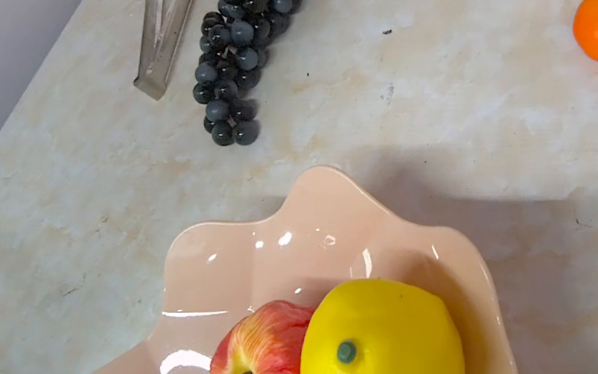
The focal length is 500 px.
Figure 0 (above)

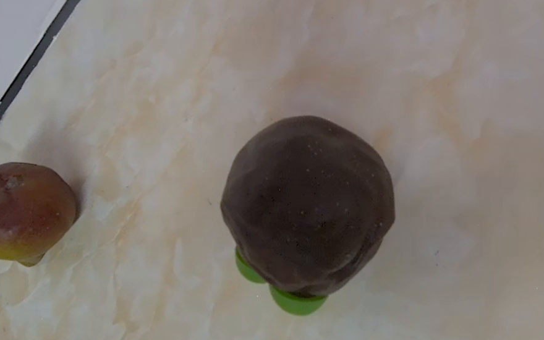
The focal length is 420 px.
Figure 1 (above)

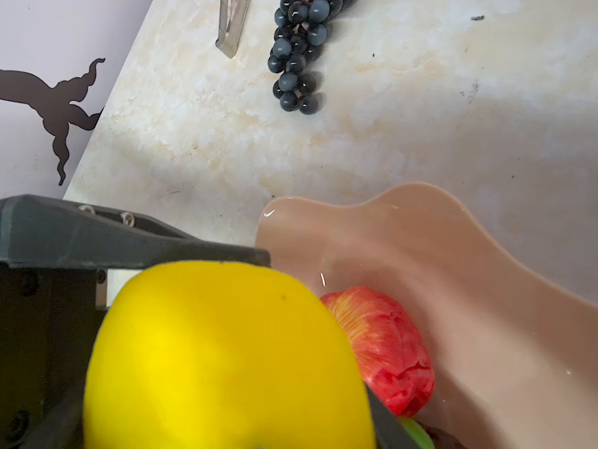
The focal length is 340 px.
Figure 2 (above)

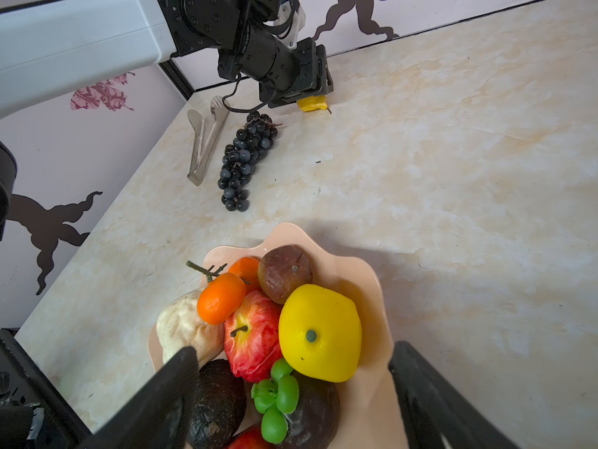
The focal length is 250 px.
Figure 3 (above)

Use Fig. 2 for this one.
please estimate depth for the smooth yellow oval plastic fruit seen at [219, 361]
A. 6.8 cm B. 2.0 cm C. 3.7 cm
A
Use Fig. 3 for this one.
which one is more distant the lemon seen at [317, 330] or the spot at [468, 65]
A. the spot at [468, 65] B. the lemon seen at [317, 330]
A
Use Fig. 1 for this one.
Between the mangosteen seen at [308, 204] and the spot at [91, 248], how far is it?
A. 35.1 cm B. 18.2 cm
B
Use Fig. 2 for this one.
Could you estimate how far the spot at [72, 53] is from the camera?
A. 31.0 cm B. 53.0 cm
B
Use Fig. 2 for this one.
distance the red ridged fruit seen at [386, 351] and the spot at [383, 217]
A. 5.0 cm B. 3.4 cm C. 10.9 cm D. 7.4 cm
D
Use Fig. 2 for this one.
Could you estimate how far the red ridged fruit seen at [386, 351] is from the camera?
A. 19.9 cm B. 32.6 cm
A
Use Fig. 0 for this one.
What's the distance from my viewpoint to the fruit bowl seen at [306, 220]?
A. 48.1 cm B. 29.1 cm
B
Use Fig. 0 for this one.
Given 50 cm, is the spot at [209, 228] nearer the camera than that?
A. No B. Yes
B
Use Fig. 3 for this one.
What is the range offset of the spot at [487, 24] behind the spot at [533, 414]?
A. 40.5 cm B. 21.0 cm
B
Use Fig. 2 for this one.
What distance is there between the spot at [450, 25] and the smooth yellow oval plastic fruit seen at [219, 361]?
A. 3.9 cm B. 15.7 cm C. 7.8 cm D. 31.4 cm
D
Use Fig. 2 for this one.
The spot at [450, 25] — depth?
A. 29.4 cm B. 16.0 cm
A
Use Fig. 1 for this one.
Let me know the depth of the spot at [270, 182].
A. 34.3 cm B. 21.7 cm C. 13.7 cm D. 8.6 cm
C
